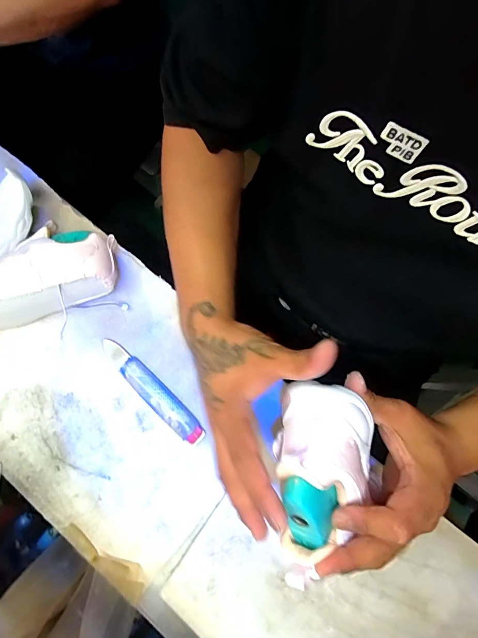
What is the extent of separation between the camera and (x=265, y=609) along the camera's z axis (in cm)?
40.3

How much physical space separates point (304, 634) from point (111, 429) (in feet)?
1.004

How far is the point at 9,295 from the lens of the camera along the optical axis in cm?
37.3

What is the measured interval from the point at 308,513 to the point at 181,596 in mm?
248

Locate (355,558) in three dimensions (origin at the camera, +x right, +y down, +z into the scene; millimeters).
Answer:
(86, 177, 277)

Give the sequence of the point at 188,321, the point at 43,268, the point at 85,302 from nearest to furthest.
the point at 188,321 < the point at 43,268 < the point at 85,302

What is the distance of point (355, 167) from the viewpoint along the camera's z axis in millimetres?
273

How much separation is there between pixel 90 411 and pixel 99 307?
0.415ft

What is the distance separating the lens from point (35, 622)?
1.046 ft

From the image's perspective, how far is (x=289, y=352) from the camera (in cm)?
28.5

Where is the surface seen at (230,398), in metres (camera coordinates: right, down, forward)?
(-0.007, 0.064, 0.288)

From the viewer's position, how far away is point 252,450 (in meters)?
0.267

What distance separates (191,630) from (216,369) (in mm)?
318

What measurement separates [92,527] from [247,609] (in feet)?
0.632

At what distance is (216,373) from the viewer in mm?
296

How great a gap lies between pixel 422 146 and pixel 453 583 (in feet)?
1.518

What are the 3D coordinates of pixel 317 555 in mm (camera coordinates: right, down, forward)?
(57, 174, 273)

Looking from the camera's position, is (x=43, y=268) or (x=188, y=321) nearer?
(x=188, y=321)

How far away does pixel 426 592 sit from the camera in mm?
419

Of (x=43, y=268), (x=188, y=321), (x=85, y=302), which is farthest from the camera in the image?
(x=85, y=302)

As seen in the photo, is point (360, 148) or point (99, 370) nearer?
point (360, 148)

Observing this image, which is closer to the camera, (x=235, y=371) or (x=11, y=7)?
(x=235, y=371)

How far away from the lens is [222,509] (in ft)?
1.368
